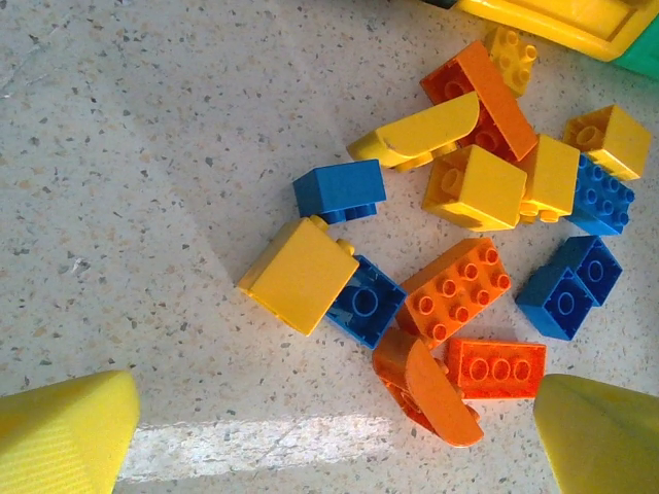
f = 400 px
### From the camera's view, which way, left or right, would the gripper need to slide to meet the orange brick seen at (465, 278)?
right

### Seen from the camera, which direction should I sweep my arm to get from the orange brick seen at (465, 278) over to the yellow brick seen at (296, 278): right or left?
left

